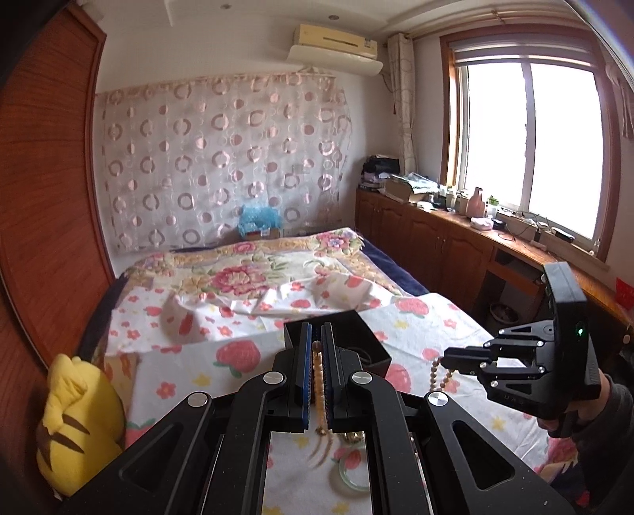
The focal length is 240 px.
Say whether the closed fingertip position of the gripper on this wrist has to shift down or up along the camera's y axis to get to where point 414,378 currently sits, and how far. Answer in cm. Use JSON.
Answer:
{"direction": "down", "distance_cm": 14.2}

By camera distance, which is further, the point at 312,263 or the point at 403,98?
the point at 403,98

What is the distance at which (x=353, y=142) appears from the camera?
6.911 feet

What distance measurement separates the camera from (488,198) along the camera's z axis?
4.443ft

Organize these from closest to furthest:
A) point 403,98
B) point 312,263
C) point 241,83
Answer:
point 312,263 → point 241,83 → point 403,98

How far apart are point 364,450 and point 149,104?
92.46 inches

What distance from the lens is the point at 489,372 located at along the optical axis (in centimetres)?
16.6

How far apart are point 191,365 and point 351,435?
0.277 metres

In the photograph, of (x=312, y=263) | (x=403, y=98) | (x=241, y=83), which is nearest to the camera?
(x=312, y=263)

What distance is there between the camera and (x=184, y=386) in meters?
0.311

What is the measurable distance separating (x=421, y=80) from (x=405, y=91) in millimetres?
242

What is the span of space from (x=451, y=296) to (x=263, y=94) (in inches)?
84.84

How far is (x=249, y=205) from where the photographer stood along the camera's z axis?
2055 millimetres

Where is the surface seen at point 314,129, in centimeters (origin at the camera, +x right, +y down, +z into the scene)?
(-2.2, -124.5, 191.4)

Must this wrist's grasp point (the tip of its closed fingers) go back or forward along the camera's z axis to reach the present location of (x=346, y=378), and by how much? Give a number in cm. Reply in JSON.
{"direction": "back", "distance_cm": 4.3}

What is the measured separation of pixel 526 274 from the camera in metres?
0.977

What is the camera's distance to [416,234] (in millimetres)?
1710

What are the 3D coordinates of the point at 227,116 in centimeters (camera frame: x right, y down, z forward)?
(-72.7, -125.0, 161.5)

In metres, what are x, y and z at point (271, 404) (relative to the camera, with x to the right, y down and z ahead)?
(-0.014, 0.043, 0.068)

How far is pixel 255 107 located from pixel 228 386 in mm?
2065

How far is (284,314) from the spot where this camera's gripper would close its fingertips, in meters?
0.791

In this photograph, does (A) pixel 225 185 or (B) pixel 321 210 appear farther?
(B) pixel 321 210

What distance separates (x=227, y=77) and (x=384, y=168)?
1.646 metres

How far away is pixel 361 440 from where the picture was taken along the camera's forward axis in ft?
0.836

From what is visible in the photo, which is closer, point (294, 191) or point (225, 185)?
point (225, 185)

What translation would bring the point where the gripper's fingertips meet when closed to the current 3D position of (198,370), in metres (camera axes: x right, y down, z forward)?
(-0.193, 0.132, 0.212)

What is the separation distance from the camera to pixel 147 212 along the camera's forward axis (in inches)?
65.91
